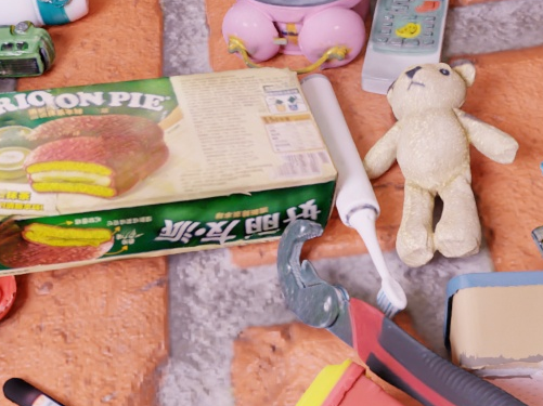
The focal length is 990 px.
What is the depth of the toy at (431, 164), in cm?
65.4
